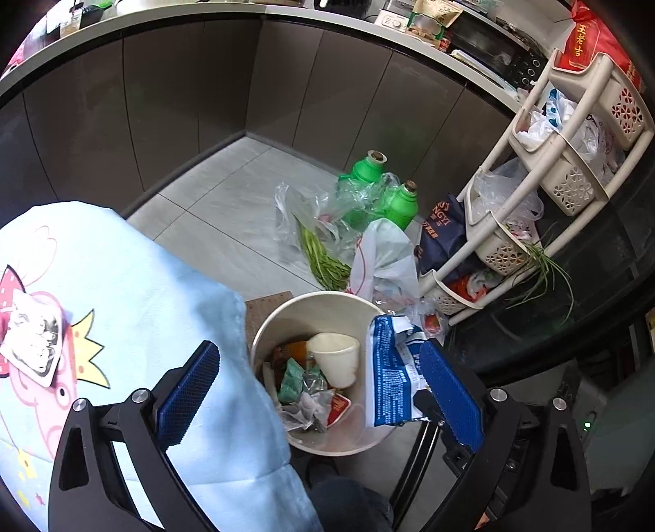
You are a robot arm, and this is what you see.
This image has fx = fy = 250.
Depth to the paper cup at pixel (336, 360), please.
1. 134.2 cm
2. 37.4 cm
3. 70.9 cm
2
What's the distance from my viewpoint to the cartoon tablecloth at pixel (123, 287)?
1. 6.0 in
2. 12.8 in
1
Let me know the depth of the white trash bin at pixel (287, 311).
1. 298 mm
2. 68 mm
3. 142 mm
1
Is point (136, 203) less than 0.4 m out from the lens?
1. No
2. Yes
1
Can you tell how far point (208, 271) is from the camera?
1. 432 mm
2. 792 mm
2
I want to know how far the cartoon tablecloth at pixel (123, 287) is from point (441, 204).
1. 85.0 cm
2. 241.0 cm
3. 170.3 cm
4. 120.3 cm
1
